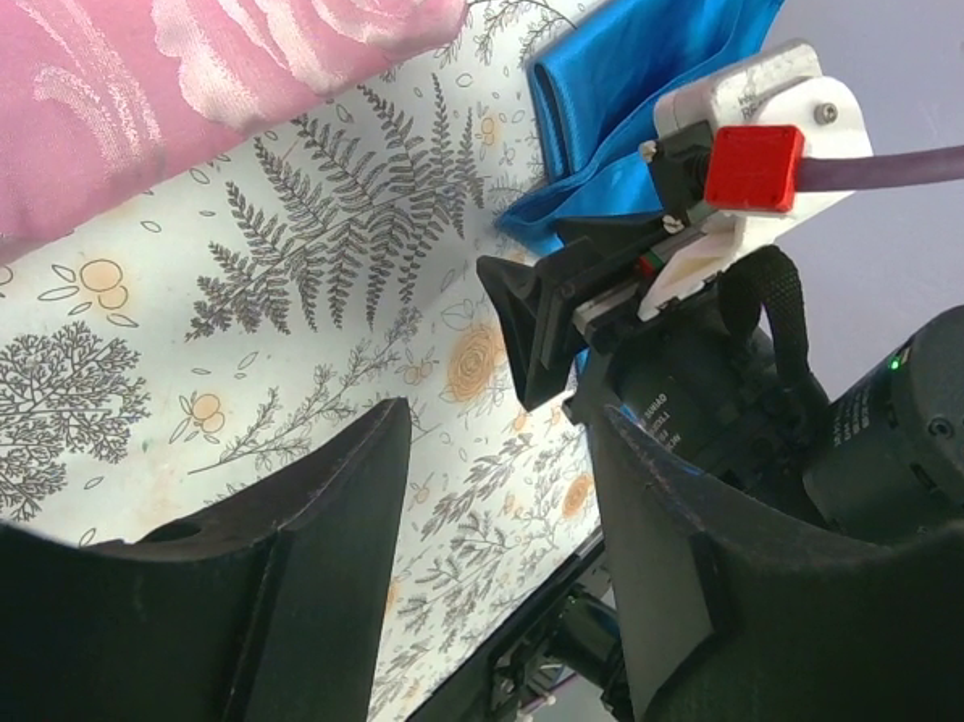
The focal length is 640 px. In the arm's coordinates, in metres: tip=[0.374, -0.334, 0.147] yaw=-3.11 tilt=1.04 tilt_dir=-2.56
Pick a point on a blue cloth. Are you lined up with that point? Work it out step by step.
Blue cloth: pixel (698, 15)
Spot straight below the gripper: (204, 308)
Error right in the picture ≈ 0.352 m
Error up in the picture ≈ 0.106 m
Picture right, in the arm's axes = (cos(yaw), sin(yaw)) = (cos(-3.11), sin(-3.11)) = (-1.000, -0.032)
Picture up, in the arm's axes = (-sin(yaw), cos(yaw)) = (0.032, -1.000)
Move = error right · picture right + error up · picture up = 0.352 · (-1.000, -0.032) + 0.106 · (0.032, -1.000) = (-0.349, -0.117) m
New position = tip + move = (0.374, -0.334) + (-0.349, -0.117) = (0.025, -0.451) m
Distance to move = √((-0.349)² + (-0.117)²) = 0.368 m
Lined up (within 0.02 m)? 0.368 ≥ 0.02, so no
